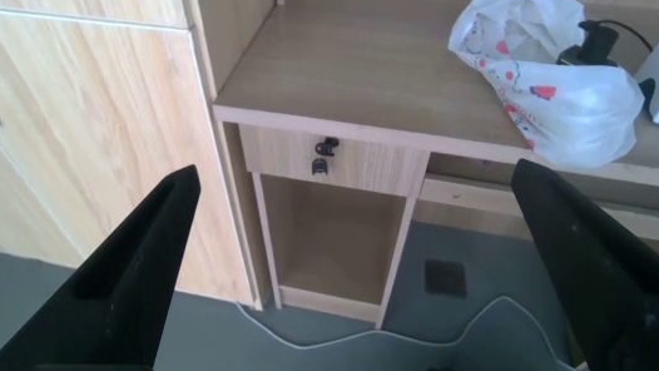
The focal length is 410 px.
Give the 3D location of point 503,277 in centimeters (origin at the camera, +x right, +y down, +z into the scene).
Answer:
(47.7, 25.5, 114.3)

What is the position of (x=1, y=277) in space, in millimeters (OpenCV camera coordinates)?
(-916, 257, 1114)

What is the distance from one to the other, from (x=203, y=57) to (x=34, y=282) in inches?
38.34

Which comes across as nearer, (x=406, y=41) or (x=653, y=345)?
(x=653, y=345)

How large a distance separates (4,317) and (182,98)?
36.54 inches

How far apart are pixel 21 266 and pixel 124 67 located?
3.048 ft

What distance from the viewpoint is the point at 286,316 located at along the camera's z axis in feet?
3.485

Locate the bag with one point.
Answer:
[541,63]

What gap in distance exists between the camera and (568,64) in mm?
503

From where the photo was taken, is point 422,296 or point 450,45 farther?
point 422,296

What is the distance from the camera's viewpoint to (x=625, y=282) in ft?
0.274

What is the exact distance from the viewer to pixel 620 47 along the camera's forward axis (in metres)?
0.718

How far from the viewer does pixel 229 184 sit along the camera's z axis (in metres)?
0.693

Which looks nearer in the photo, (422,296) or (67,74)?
(67,74)

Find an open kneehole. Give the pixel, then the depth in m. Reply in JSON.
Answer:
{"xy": [335, 243], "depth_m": 1.066}

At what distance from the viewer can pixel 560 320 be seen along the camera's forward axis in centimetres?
108.0

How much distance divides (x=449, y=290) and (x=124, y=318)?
1.126 meters

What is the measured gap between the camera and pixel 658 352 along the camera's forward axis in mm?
75

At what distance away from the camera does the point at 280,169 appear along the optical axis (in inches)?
25.78
